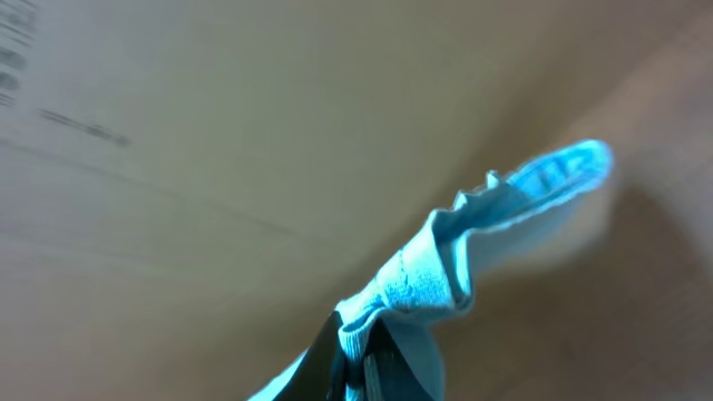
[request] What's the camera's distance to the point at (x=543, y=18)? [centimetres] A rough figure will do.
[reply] 45
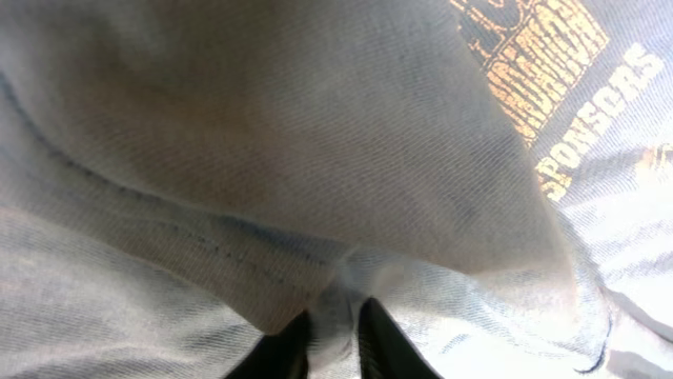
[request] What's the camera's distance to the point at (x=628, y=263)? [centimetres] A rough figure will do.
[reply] 13
